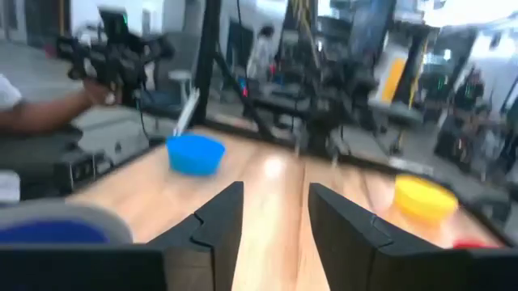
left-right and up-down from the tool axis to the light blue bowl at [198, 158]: 0.120 meters to the left, then 0.137 meters down.
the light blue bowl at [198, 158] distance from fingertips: 0.401 meters.
